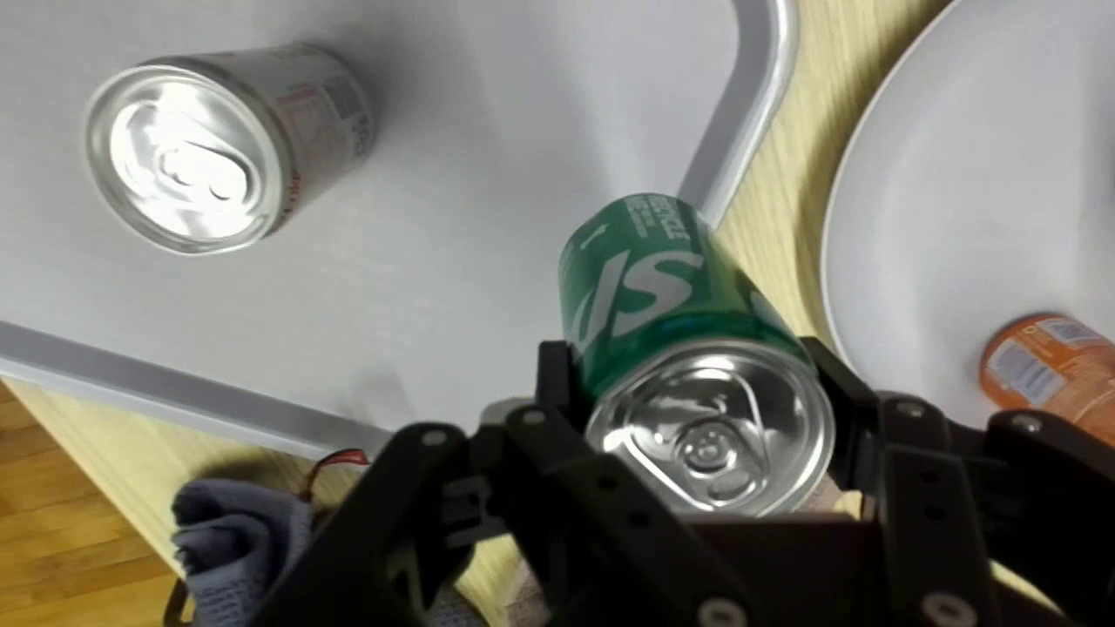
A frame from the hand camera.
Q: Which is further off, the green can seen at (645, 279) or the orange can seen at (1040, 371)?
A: The orange can is deeper.
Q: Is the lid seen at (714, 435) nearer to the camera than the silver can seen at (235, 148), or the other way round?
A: The closer one is the lid.
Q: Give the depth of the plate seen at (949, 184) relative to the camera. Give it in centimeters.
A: That's 29.4 cm.
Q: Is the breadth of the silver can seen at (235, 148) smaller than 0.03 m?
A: No
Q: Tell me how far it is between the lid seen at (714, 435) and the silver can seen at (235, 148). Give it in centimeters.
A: Looks like 15.0 cm.
